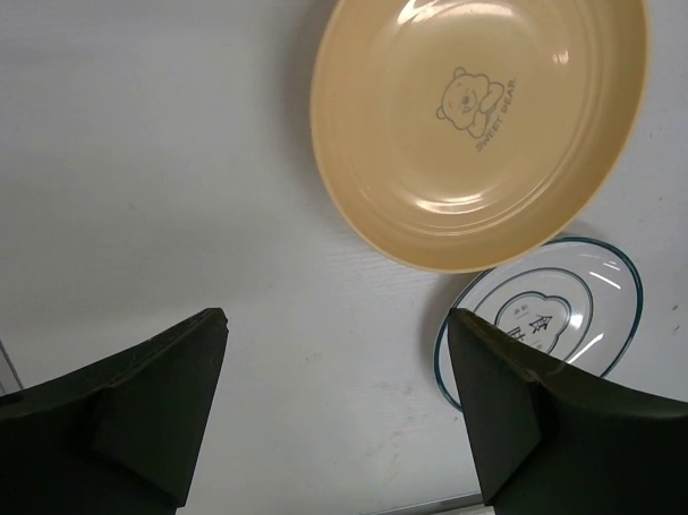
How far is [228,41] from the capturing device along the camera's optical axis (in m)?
0.234

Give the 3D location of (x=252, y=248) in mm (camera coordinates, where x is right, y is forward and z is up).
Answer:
(-59, 289, 6)

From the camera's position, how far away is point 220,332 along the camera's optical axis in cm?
14.4

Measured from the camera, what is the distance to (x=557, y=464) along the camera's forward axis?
6.9 cm

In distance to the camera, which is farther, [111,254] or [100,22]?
[111,254]

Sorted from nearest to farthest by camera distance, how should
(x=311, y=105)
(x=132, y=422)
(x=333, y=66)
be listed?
1. (x=132, y=422)
2. (x=311, y=105)
3. (x=333, y=66)

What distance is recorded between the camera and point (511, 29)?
254 millimetres

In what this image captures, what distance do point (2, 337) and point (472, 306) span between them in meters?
0.324

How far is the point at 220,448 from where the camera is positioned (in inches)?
14.32

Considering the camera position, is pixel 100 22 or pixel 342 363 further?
pixel 342 363

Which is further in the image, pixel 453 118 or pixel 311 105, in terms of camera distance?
pixel 453 118

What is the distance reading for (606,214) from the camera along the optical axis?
0.328m

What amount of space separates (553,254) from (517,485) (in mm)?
283

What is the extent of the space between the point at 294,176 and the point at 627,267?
278 millimetres

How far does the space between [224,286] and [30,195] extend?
121mm

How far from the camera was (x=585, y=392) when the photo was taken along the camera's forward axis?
0.243ft

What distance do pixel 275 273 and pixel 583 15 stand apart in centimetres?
24.1

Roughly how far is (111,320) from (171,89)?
0.510 feet

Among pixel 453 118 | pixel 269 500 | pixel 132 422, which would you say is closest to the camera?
pixel 132 422

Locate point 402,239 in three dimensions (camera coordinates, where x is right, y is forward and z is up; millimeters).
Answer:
(37, 278, 11)

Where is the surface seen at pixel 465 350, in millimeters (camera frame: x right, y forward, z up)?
(35, 125, -26)

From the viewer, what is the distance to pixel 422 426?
396 mm

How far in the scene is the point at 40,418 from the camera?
0.062 meters
